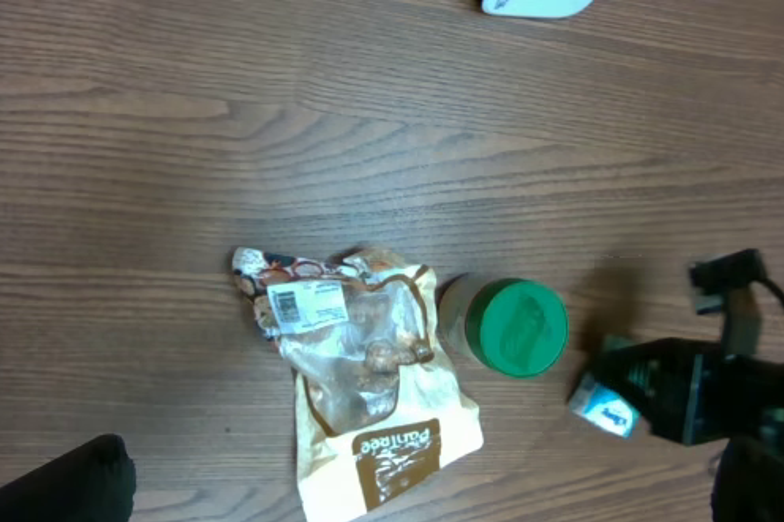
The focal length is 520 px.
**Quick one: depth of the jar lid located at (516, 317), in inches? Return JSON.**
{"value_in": 13.4}

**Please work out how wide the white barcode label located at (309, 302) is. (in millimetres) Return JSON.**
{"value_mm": 33}

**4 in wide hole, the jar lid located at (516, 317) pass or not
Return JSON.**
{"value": true}

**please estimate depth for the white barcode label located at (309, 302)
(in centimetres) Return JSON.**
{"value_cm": 34.6}

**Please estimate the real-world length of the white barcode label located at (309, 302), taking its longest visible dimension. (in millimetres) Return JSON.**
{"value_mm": 48}

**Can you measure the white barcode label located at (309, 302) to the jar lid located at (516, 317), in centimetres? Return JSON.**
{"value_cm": 13.9}

